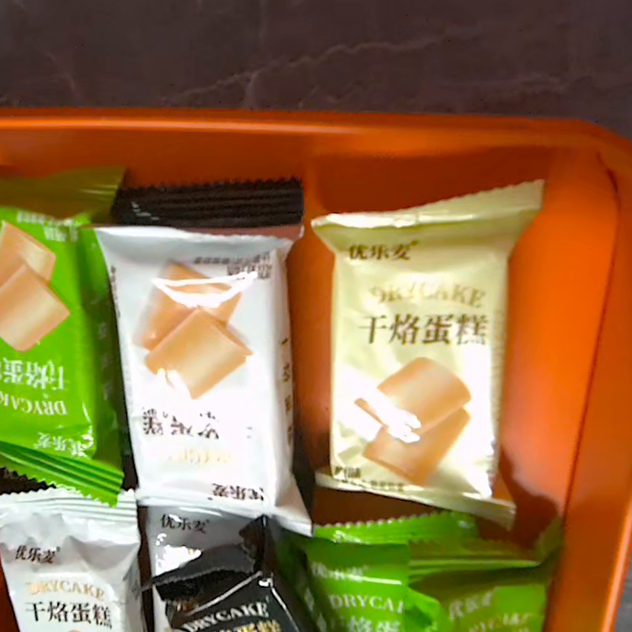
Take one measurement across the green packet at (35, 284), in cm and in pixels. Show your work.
True size ≈ 8.2 cm
Endpoints: (34, 479), (36, 178)
Size in the image = √((36 - 34)² + (479 - 178)²) = 301 px
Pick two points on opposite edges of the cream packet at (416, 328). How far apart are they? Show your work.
True size ≈ 7.2 cm
Endpoints: (402, 496), (427, 204)
Size in the image = √((427 - 402)² + (496 - 204)²) = 293 px
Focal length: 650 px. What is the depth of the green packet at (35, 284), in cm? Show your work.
Depth = focal length × true size / size in the image = 650 × 8.2 / 301 = 17.7 cm
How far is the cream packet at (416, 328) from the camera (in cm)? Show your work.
Depth = focal length × true size / size in the image = 650 × 7.2 / 293 = 16.0 cm
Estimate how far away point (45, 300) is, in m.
0.17
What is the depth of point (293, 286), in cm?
18.0
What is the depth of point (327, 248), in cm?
17.4
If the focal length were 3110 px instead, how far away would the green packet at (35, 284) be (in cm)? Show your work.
Depth = focal length × true size / size in the image = 3110 × 8.2 / 301 = 84.7 cm
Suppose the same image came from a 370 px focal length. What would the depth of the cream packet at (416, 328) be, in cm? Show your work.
Depth = focal length × true size / size in the image = 370 × 7.2 / 293 = 9.1 cm
